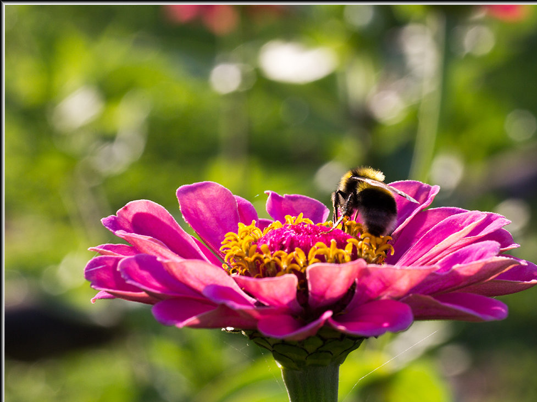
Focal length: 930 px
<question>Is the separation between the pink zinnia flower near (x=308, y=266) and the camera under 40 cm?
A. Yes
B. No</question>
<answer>A</answer>
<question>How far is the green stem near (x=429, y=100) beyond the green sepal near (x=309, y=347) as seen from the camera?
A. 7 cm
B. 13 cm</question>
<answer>B</answer>
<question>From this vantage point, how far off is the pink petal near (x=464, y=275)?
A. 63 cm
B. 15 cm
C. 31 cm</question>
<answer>B</answer>
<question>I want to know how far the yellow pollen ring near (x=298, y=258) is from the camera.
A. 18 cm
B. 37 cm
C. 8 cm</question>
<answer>A</answer>
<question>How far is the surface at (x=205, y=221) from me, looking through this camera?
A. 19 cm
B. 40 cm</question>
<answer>A</answer>
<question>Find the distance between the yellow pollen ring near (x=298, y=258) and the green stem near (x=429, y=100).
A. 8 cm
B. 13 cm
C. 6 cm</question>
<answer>B</answer>
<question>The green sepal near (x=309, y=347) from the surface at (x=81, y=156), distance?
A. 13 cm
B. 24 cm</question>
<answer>B</answer>
